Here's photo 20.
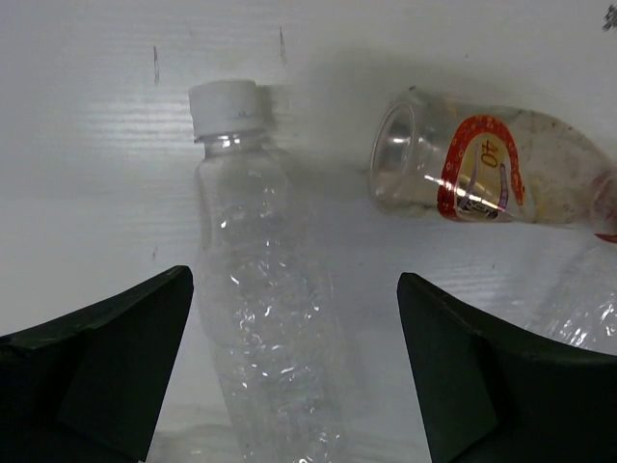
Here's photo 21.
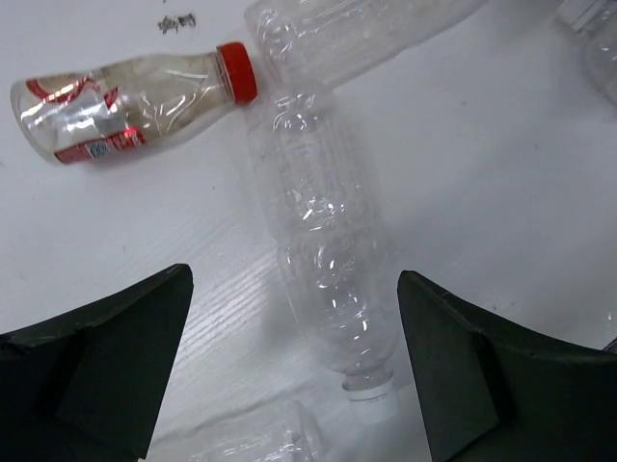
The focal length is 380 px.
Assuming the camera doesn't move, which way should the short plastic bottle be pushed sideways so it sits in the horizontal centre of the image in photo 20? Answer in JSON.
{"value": "left"}
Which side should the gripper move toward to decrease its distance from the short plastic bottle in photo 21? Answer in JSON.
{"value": "left"}
